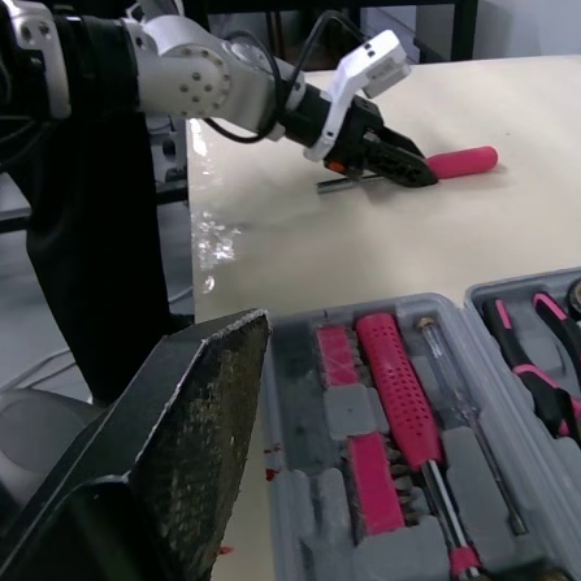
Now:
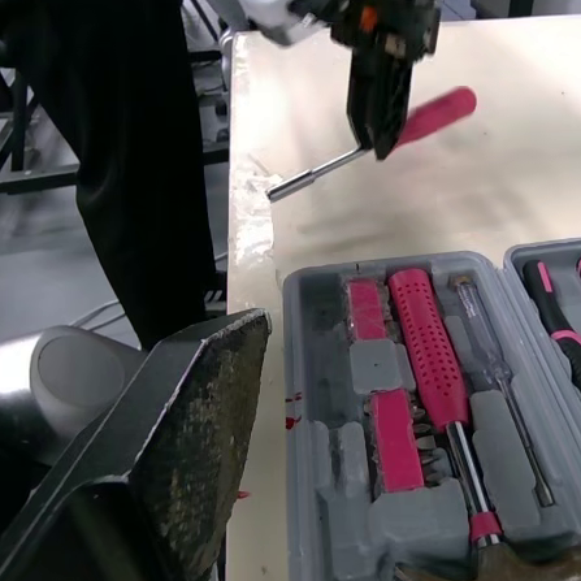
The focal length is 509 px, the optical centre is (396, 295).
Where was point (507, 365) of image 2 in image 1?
[474, 402]
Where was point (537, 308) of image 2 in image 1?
[498, 344]
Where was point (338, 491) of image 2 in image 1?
[322, 539]
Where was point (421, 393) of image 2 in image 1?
[395, 434]
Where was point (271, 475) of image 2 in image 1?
[253, 527]
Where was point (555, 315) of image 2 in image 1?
[515, 350]
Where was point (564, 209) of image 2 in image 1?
[516, 246]
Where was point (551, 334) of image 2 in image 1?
[513, 369]
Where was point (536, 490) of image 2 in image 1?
[509, 520]
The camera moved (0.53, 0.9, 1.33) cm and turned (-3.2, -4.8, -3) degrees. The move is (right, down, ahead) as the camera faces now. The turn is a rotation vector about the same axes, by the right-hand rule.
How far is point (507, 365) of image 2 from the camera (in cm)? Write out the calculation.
Same point in image 1: (474, 402)
Lens distortion: small
With the camera's turn undone = (474, 402) rotated by (3.2, 4.8, 3) degrees = (512, 379)
Parallax in y = 379 - 365 = 14 px
Pixels from centre = 379 - 295 = 84 px
Depth = (focal length * move down - pixels from centre * move ahead) / parallax = (509 * 0.9 - 84 * 1.33) / 14 = (458.1 - 111.72) / 14 = 346.38 / 14 = 24.7 cm
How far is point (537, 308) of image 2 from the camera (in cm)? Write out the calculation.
Same point in image 1: (498, 344)
Lens distortion: small
With the camera's turn undone = (498, 344) rotated by (3.2, 4.8, 3) degrees = (541, 323)
Parallax in y = 323 - 308 = 15 px
Pixels from centre = 323 - 295 = 28 px
Depth = (focal length * move down - pixels from centre * move ahead) / parallax = (509 * 0.9 - 28 * 1.33) / 15 = (458.1 - 37.24) / 15 = 420.86 / 15 = 28.1 cm
